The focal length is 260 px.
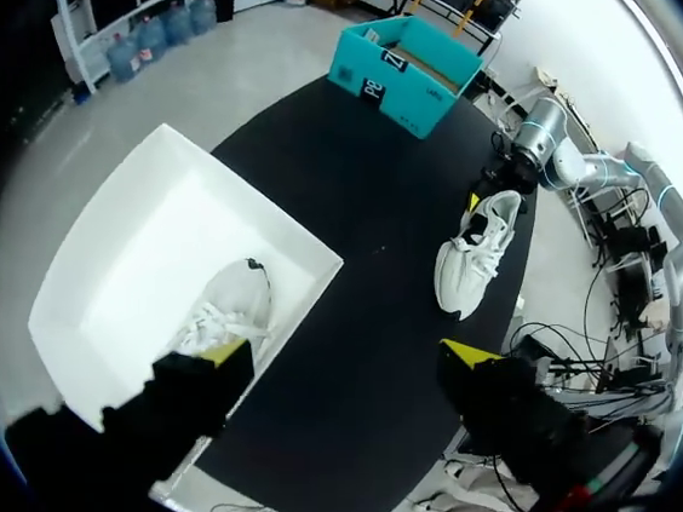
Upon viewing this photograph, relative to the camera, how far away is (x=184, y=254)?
34.8 cm

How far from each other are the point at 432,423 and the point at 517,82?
11.494ft

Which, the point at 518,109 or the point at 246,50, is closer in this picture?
the point at 246,50

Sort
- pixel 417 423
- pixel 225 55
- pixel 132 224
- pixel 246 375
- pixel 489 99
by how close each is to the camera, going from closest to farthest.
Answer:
pixel 246 375
pixel 132 224
pixel 417 423
pixel 225 55
pixel 489 99

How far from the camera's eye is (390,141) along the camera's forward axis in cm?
51.3

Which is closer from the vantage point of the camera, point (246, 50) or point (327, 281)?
point (327, 281)

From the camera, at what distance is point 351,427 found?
1.139ft

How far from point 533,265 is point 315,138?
78.47 inches

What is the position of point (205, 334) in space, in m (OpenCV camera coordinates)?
(-0.160, 0.092, 0.259)

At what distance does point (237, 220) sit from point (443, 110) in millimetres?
453

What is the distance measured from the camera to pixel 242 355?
9.4cm

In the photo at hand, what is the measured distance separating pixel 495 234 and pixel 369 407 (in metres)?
0.371

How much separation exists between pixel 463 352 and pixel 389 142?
514mm

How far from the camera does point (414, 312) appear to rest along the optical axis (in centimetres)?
42.4

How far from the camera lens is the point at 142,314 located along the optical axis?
1.006 ft

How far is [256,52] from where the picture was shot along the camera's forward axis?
149.4 cm

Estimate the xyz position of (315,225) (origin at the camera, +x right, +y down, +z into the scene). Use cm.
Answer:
(-4.3, -5.0, 41.9)

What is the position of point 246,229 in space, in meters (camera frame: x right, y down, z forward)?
(-0.150, -0.042, 0.382)

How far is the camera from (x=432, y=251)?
46.4cm

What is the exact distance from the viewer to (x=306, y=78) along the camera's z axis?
1.518 meters

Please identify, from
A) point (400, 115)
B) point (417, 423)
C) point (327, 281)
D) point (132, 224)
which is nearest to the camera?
point (327, 281)

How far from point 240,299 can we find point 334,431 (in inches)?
10.17

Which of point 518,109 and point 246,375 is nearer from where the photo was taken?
point 246,375
